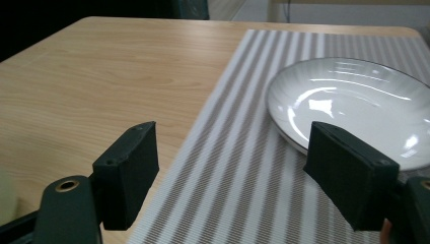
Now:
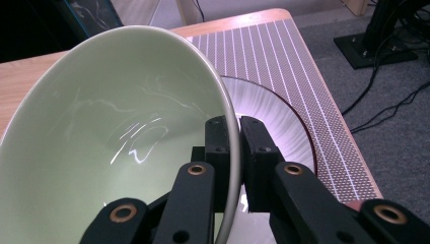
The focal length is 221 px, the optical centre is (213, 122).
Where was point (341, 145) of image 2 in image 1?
out of view
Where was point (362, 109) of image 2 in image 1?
out of view
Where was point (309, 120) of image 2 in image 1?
out of view
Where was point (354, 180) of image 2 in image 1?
out of view
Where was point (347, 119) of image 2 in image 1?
hidden
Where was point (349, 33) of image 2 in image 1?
out of view
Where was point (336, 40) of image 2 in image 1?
hidden
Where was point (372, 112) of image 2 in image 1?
out of view
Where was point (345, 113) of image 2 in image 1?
hidden
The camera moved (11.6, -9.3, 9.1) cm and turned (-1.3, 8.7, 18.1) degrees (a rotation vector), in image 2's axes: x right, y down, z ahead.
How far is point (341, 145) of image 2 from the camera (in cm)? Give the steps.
Match in image 1: out of view, so can't triangulate
Depth by eye ≈ 18.2 cm
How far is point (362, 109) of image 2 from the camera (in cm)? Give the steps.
Match in image 1: out of view, so can't triangulate
Depth by eye ≈ 97.0 cm
